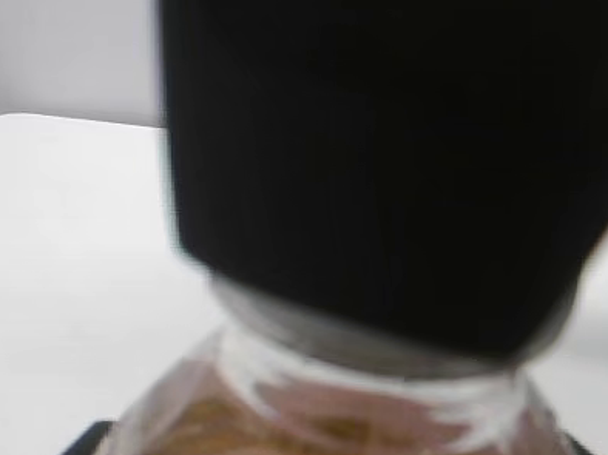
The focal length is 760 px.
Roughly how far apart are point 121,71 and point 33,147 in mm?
126

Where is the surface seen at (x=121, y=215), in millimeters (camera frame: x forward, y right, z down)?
(560, -135, -9)

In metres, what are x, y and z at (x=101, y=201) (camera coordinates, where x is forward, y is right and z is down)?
(0.582, -0.155, -0.020)

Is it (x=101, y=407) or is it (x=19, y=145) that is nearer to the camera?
(x=101, y=407)

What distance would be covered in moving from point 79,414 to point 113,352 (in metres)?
0.05

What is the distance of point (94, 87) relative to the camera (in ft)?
2.53

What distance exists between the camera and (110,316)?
43.0cm

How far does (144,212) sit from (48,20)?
11.73 inches

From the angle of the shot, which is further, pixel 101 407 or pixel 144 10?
pixel 144 10

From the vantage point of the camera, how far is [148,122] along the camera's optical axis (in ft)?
2.54

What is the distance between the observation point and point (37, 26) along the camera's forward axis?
0.76m

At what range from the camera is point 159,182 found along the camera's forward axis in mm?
620

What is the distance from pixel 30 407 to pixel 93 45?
48.3cm

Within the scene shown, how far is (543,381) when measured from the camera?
1.274 ft

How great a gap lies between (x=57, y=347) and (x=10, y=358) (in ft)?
0.08

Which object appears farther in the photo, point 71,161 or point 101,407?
point 71,161

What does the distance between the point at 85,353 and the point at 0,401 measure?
5.1 centimetres

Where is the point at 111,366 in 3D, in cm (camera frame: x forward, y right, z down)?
(38.8, -9.8, 7.1)

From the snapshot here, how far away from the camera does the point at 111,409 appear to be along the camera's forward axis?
0.36 m

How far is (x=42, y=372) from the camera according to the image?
38.1cm

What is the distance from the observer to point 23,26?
0.76m
